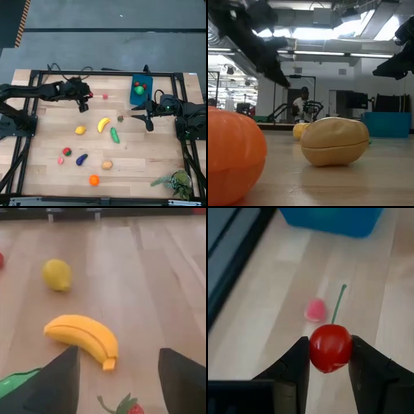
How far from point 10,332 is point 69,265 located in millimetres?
178

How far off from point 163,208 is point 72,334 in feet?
1.535

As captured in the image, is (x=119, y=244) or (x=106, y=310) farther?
(x=119, y=244)

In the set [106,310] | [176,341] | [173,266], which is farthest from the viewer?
[173,266]

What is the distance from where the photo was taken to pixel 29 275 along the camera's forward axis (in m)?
0.434

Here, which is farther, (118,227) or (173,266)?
(118,227)

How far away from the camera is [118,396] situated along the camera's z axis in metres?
0.263

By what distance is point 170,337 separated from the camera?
12.94 inches

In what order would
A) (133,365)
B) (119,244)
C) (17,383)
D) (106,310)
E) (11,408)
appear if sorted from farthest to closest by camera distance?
1. (119,244)
2. (106,310)
3. (133,365)
4. (17,383)
5. (11,408)

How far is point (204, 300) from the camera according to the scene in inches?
15.29

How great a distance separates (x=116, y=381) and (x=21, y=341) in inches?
4.99

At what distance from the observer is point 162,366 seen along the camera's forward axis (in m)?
0.101

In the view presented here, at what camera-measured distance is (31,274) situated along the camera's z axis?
1.433 ft

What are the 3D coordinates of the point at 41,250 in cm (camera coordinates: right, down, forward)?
(-11.8, -11.6, 50.4)

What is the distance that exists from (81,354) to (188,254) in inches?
11.88

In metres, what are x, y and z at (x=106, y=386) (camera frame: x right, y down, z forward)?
(0.003, 0.079, 0.272)

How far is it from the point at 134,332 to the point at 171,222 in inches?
14.61

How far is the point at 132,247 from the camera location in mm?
514

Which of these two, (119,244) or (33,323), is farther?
(119,244)

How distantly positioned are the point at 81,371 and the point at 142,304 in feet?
0.469

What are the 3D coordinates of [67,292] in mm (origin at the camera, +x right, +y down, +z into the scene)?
(-54, -28, 399)

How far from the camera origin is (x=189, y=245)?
52.4 cm

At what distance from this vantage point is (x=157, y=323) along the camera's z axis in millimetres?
348
